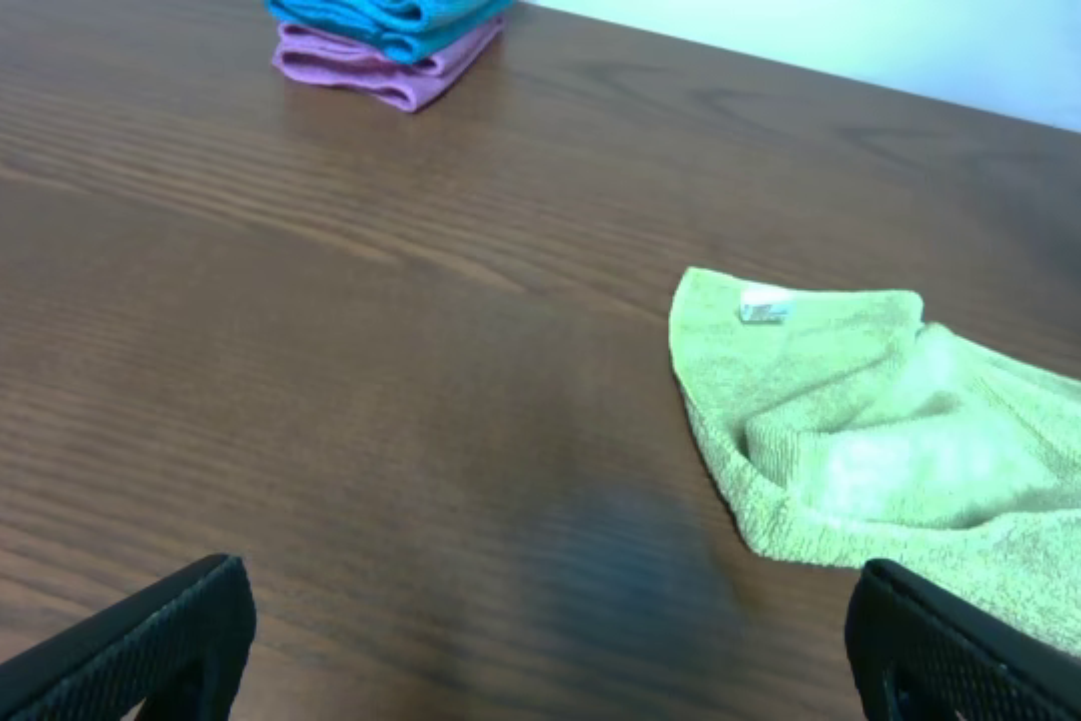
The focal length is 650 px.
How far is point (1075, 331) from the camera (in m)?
0.37
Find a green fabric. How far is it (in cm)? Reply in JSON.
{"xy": [903, 449], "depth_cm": 29.1}
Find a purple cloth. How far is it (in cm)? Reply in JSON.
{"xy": [321, 59], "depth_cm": 40.6}
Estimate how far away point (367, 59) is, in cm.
39.8
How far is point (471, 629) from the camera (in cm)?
21.2
